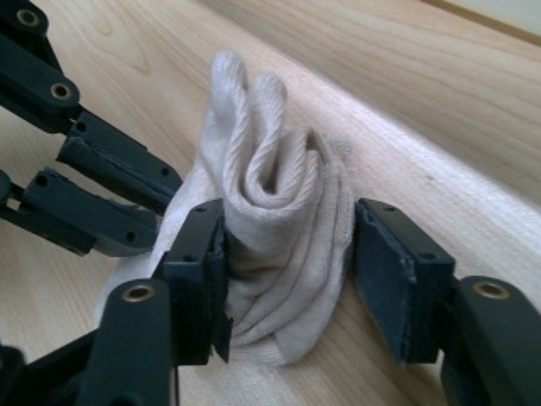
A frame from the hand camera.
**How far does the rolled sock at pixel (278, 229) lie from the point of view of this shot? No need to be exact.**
I'd say 0.08 meters.

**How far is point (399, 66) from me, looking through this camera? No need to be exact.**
0.13 meters or so.

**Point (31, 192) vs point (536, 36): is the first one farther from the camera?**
nope

